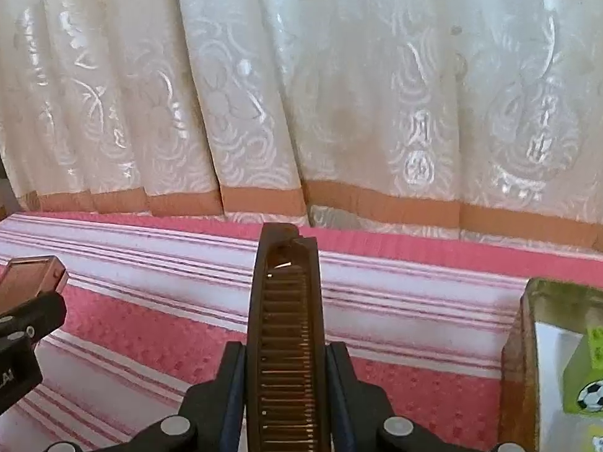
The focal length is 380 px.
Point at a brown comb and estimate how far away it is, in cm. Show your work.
Location: (286, 341)
Endpoints: (248, 357), (324, 354)
Size in the image = √((324 − 248)² + (357 − 354)²) = 76 px
Real size ≈ 2.3 cm
Distance = focal length × real size ÷ size in the image = 380 × 2.3 ÷ 76 = 11.5 cm
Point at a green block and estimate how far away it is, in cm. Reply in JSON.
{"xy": [599, 371], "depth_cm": 13.4}
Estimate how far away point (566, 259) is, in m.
0.293
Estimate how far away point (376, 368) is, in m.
0.215
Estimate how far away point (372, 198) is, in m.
0.361
